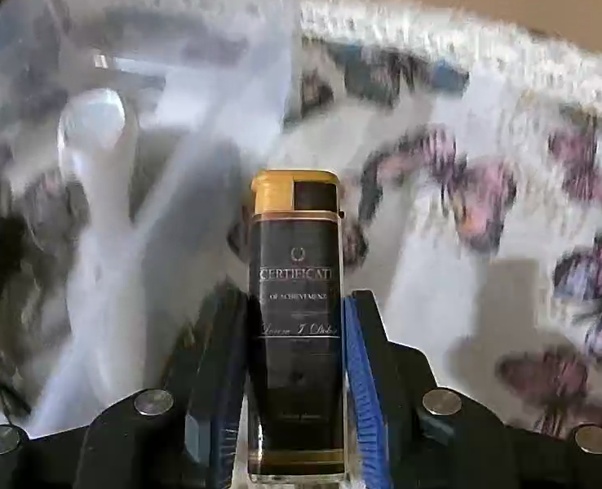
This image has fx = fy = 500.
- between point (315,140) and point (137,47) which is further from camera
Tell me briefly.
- Between point (137,47) and point (315,140), the one that lies farther from the camera is point (137,47).
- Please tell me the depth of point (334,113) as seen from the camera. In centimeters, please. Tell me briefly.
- The estimated depth of point (334,113) from the camera is 26.4 cm.
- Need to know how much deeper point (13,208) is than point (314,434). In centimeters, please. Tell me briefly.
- Along the optical axis, point (13,208) is offset behind point (314,434) by 12.4 cm.
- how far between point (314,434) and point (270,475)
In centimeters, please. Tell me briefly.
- In the real scene, point (314,434) and point (270,475) are separated by 1.4 cm, point to point.
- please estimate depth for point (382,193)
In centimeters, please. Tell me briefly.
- The camera is separated from point (382,193) by 23.5 cm.
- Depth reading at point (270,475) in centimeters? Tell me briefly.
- The range from the camera to point (270,475) is 10.7 cm.
